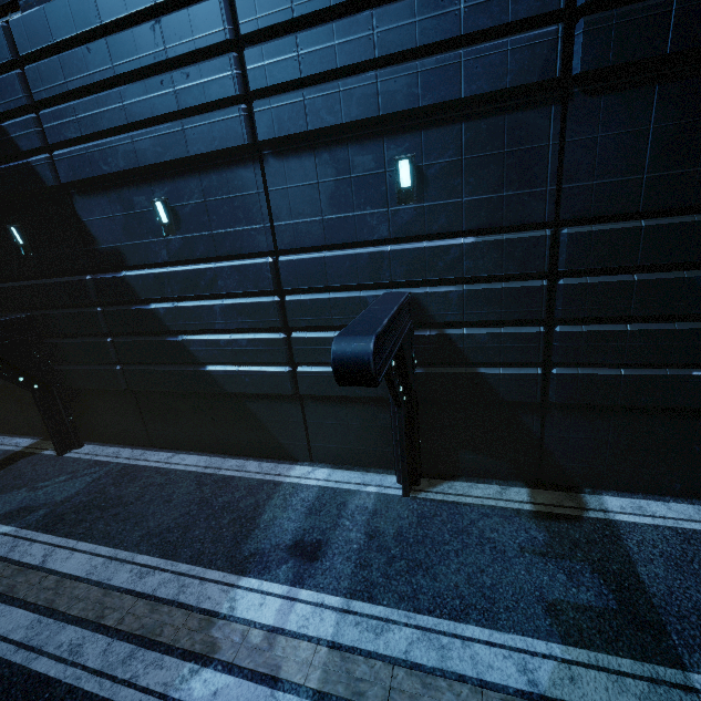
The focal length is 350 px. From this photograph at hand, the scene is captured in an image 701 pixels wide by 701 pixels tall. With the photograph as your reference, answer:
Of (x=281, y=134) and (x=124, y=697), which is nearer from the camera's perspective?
(x=124, y=697)

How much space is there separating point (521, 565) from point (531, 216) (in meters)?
6.65

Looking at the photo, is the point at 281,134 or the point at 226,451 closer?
the point at 281,134

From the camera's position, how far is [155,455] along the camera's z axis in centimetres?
1179

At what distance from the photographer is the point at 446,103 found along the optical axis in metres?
6.46

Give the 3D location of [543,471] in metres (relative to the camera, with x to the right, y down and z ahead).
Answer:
(4.60, 2.88, 8.44)

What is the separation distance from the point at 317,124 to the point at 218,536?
922cm

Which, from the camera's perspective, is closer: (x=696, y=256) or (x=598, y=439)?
(x=696, y=256)

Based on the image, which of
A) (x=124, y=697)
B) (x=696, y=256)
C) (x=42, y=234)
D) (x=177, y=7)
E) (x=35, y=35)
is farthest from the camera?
(x=42, y=234)

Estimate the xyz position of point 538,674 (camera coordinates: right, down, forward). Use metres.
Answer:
(2.70, 4.65, 5.07)

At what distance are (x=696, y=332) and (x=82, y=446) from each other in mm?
17685

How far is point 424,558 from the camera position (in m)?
7.04

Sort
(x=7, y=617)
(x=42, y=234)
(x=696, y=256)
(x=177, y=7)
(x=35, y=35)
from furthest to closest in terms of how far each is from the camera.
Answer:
(x=42, y=234) > (x=35, y=35) > (x=177, y=7) > (x=7, y=617) > (x=696, y=256)

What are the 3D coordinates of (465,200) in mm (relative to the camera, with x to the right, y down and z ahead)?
(2297, -2977, 7048)

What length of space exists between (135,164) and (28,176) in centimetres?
372

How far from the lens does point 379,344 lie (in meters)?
4.92

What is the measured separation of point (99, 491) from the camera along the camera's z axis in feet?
33.8

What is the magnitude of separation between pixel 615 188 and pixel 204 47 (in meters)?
8.51

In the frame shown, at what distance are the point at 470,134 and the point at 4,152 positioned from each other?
39.7 feet

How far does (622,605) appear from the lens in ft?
19.1

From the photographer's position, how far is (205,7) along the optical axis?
23.2ft

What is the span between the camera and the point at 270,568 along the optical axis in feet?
23.7

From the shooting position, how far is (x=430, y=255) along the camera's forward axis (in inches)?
290
